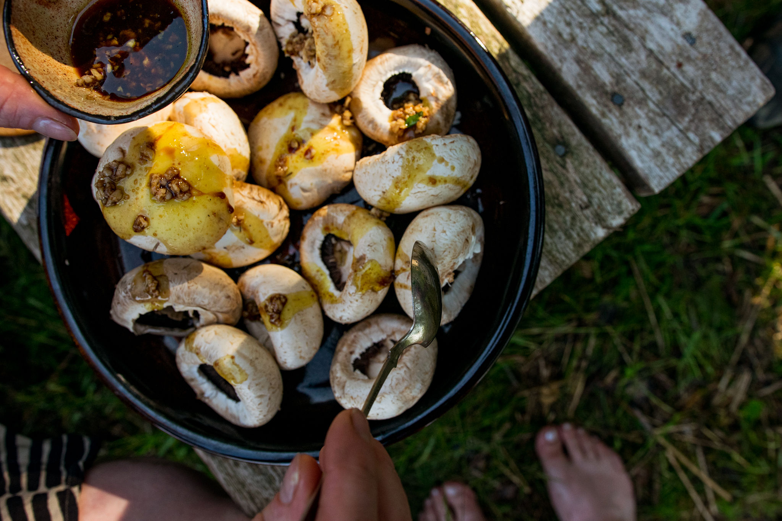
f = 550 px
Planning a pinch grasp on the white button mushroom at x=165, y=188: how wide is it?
About 6.7 centimetres
